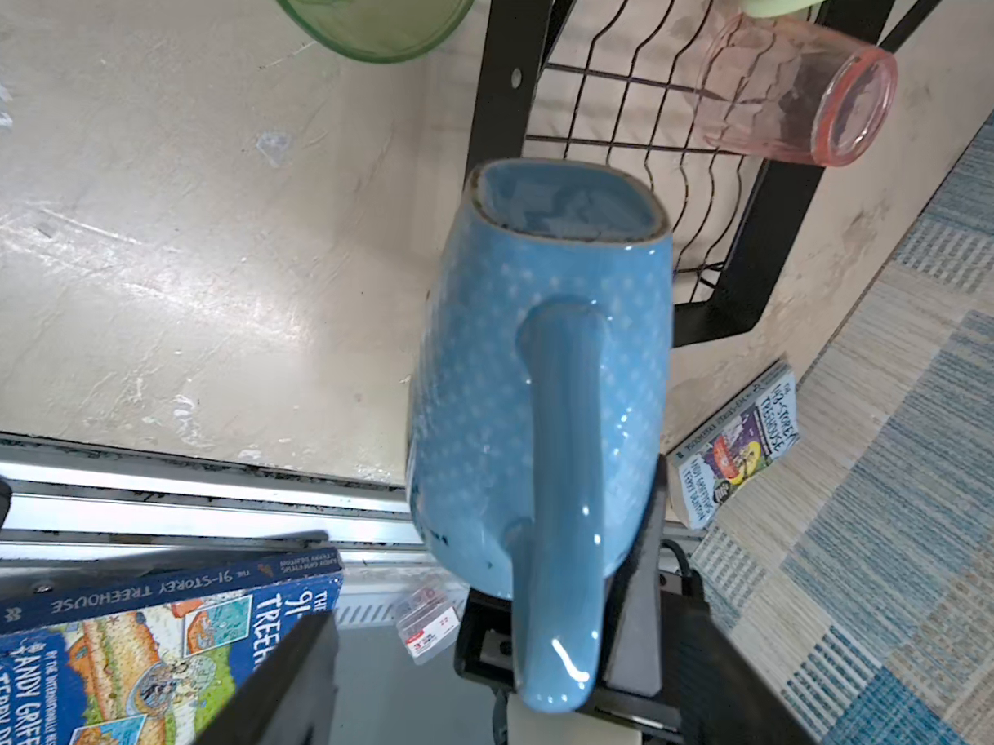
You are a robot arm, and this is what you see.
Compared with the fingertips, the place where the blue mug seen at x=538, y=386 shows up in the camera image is higher.
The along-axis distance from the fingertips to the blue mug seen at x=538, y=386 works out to 3.4cm.
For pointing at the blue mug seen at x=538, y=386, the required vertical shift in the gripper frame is up.
